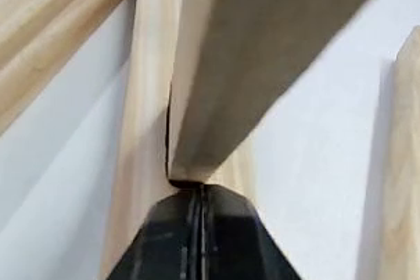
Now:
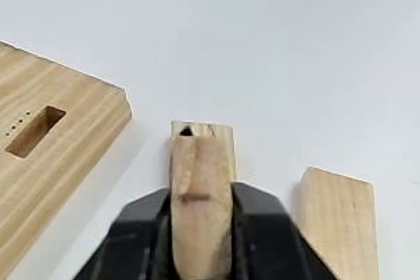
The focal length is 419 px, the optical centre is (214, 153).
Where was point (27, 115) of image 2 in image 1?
out of view
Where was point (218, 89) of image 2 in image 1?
out of view
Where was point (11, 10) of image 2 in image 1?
out of view
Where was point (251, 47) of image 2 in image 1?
out of view
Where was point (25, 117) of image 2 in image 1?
out of view
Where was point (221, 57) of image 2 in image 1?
out of view
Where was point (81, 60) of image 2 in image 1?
out of view
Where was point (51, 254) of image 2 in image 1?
[41, 148]
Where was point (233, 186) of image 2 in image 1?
on the gripper
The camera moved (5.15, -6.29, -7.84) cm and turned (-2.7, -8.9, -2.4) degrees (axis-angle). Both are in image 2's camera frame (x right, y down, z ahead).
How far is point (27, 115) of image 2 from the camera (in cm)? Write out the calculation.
Match in image 1: out of view, so can't triangulate
Depth ~ 22.6 cm
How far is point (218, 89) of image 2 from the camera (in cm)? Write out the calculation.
Match in image 1: out of view, so can't triangulate
Depth ~ 29.9 cm
